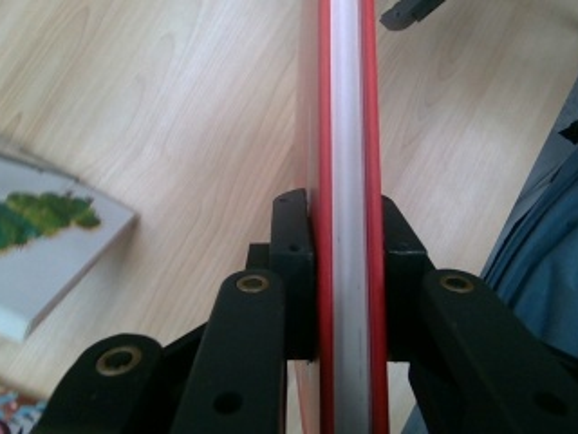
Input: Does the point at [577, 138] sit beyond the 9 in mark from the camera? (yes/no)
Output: yes
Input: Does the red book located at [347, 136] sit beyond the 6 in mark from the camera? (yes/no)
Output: no
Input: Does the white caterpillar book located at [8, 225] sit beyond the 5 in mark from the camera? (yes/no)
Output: yes
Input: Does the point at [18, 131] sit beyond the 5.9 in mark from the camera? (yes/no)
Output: yes
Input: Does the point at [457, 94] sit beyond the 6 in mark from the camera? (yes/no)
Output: yes
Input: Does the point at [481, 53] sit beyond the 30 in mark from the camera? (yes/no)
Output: no
